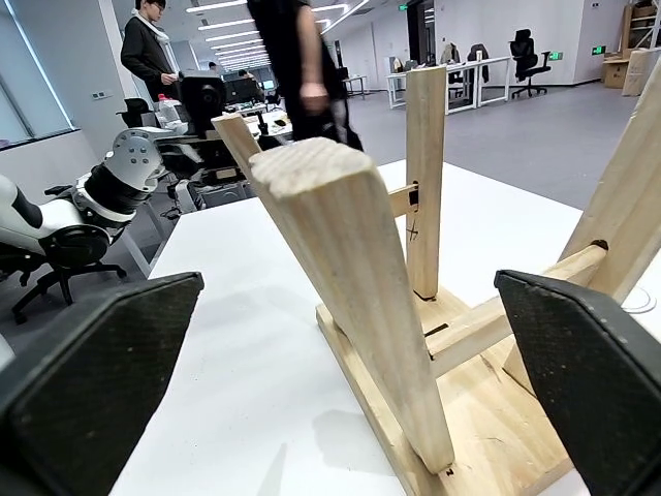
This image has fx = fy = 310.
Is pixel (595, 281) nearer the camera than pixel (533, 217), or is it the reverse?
pixel (595, 281)
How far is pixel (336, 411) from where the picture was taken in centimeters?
27.3
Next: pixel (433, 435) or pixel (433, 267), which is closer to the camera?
pixel (433, 435)
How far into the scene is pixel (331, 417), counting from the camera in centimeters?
26.9
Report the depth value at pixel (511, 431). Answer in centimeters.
21.6
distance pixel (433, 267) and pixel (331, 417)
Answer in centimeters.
17.5
